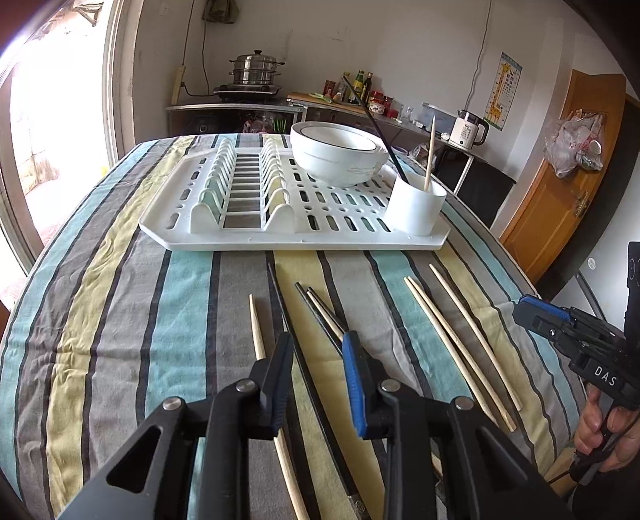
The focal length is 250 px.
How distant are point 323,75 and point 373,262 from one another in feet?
5.117

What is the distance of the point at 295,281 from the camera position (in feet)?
0.714

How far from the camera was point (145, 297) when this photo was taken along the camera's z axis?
0.171 metres

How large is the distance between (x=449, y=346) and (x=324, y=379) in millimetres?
120

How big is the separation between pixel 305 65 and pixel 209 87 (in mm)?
649

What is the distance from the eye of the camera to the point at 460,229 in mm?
368

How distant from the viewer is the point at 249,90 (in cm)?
93.6

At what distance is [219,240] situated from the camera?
0.712ft

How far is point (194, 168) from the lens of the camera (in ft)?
1.086

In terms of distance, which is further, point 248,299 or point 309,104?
point 309,104

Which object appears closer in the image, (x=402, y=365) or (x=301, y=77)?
(x=402, y=365)

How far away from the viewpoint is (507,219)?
1654mm

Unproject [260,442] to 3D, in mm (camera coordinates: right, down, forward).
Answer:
(-34, 101, 121)

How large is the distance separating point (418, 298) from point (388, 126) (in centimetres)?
163.4

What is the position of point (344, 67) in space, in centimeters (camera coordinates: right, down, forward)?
(17.7, -131.3, 114.0)

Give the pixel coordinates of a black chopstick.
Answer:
(298, 344)

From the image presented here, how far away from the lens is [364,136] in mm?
363

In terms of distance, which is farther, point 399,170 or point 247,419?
point 399,170
